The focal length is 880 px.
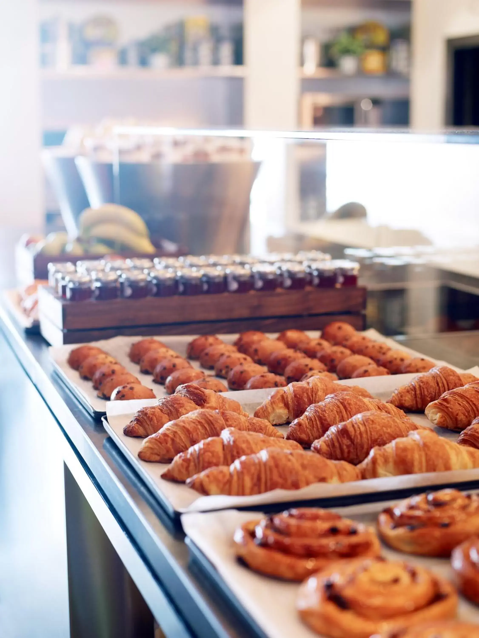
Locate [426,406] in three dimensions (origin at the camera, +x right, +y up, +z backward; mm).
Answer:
(244, -115, -1145)

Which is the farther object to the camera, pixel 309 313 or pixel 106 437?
pixel 309 313

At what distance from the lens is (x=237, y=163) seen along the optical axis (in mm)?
2557

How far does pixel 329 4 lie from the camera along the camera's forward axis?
523 cm

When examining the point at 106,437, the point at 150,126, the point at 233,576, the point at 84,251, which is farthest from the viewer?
the point at 150,126

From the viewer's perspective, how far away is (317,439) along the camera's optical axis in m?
1.02

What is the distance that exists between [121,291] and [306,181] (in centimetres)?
68

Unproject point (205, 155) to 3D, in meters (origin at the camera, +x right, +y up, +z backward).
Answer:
(-0.11, 0.54, -2.89)

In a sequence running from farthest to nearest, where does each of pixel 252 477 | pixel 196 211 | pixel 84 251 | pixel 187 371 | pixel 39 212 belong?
pixel 39 212, pixel 196 211, pixel 84 251, pixel 187 371, pixel 252 477

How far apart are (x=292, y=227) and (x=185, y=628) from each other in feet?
5.51

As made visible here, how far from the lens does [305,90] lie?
538cm

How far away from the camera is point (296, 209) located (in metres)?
2.30

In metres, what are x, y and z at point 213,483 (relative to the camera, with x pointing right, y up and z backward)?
(-0.03, -0.16, -0.87)

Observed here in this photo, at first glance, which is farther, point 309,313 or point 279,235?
point 279,235

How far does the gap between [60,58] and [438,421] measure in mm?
4073

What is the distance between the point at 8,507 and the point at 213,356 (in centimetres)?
69

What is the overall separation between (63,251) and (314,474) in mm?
1512

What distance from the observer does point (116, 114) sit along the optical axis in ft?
16.7

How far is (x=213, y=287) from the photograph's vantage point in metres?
1.81

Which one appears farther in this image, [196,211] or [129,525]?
[196,211]

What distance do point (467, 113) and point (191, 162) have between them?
9.36 feet

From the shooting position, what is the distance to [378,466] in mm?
910

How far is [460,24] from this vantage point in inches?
192
